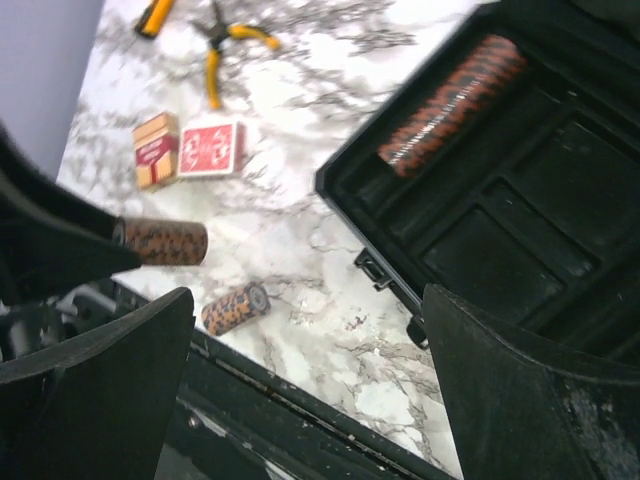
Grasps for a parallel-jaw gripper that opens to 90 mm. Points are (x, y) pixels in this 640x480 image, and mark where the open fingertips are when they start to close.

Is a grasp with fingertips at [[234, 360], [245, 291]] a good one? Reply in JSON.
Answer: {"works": false, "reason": "finger_hits_object"}

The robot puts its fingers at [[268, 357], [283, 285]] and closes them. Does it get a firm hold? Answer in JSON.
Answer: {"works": false, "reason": "misses"}

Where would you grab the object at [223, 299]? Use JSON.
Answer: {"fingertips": [[234, 286], [250, 332]]}

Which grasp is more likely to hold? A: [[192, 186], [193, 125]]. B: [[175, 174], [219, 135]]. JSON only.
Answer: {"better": "A", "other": "too_narrow"}

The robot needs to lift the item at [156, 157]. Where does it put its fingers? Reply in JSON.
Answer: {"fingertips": [[190, 187], [195, 123]]}

